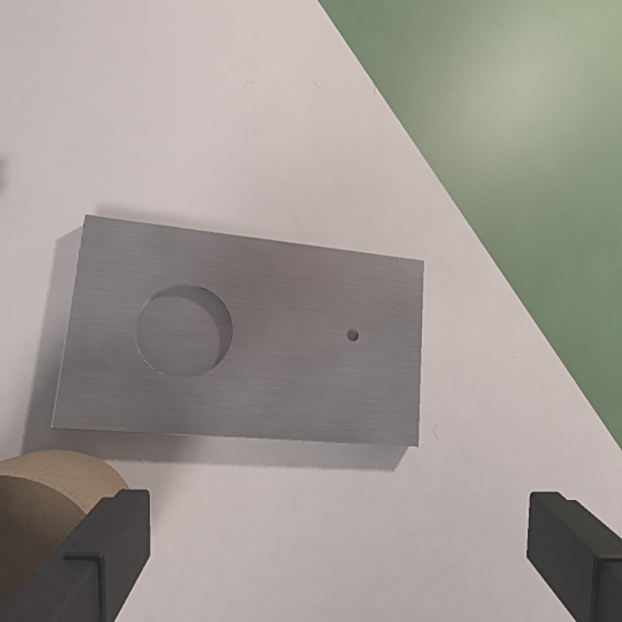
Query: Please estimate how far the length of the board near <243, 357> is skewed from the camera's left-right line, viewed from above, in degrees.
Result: 4°
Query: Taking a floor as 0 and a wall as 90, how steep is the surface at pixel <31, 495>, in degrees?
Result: 0°
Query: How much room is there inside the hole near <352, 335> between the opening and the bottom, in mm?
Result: 4 millimetres
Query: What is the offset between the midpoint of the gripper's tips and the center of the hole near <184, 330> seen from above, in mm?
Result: 76 millimetres
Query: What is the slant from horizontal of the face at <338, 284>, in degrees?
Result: 0°
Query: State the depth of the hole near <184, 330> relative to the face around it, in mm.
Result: 5 millimetres
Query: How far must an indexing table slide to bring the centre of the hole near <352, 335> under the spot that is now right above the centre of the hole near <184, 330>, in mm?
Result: 74 millimetres
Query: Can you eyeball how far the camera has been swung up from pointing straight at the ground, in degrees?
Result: 16°
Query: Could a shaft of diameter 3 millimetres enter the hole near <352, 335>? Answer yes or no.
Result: Yes
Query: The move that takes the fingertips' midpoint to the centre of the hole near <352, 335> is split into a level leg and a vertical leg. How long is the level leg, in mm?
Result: 66 millimetres
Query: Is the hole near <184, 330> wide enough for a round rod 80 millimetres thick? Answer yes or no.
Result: No
